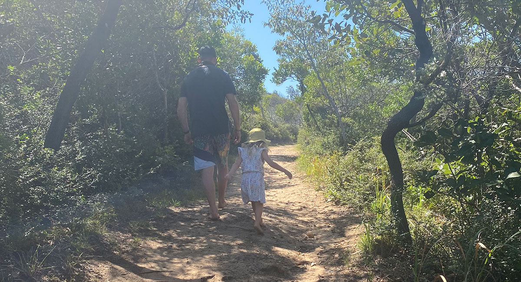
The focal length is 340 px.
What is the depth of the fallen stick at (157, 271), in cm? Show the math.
Opposite edges: (138, 272), (172, 271)
True span ≈ 27.6 cm
Apparent span = √((172 − 138)² + (272 − 271)²) = 34 px
Distance = focal length × true span ÷ apparent span = 340 × 27.6 ÷ 34 = 276.0 cm
